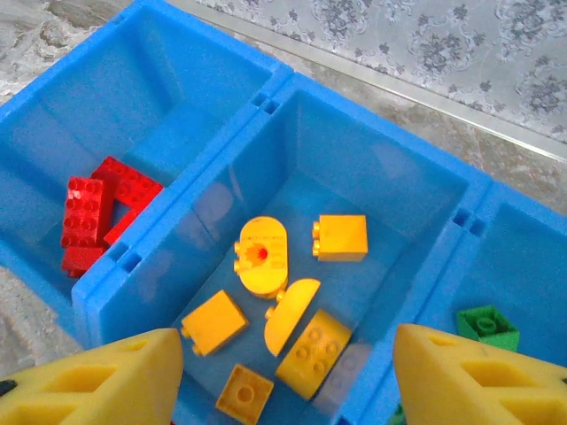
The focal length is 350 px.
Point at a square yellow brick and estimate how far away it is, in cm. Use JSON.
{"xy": [217, 319], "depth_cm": 25.9}
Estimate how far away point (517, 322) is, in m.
0.28
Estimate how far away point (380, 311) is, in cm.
23.3
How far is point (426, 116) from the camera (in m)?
0.37
